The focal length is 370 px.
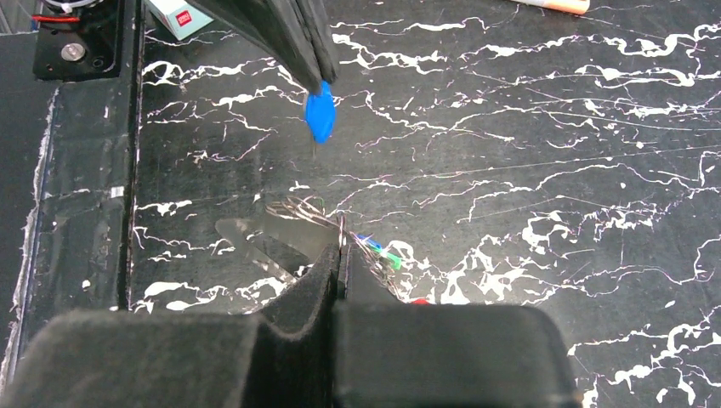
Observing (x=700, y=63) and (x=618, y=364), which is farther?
(x=700, y=63)

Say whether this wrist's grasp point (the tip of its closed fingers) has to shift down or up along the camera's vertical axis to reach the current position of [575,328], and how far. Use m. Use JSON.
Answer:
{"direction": "down", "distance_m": 0.074}

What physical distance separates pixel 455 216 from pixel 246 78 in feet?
0.736

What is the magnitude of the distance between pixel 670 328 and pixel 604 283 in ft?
0.188

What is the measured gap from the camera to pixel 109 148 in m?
0.310

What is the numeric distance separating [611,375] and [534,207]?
5.34 inches

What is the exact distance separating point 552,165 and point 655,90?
0.485 ft

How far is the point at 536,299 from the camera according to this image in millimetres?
284

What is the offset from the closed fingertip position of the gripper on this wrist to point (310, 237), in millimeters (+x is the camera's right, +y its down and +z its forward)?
(-32, 6, 142)

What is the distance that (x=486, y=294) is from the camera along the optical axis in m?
0.284

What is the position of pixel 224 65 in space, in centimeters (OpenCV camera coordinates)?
(-12.7, -13.3, 34.2)

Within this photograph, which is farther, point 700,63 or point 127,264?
point 700,63

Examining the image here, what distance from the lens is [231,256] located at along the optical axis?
0.283 metres

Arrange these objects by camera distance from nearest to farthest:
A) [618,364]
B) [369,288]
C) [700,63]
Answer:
[369,288] → [618,364] → [700,63]

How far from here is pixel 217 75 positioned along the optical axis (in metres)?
0.338

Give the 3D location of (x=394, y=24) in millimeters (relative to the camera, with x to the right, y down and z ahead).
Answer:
(33, -185, 369)

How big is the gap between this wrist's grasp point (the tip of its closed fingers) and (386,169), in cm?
17.5

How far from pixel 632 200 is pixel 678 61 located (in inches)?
6.96

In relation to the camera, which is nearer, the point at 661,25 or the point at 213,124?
the point at 213,124

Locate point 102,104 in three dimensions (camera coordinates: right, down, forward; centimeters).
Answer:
(-23.0, -9.2, 32.4)

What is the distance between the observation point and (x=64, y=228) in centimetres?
28.6

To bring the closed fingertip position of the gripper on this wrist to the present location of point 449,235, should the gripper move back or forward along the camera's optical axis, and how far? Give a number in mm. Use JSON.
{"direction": "forward", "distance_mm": 149}

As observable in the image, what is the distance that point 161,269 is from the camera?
27.7 cm

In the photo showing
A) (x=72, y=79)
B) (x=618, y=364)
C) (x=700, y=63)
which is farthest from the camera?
(x=700, y=63)

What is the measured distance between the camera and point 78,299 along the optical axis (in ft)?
0.882

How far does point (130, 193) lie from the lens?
298mm

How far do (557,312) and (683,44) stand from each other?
32.7cm
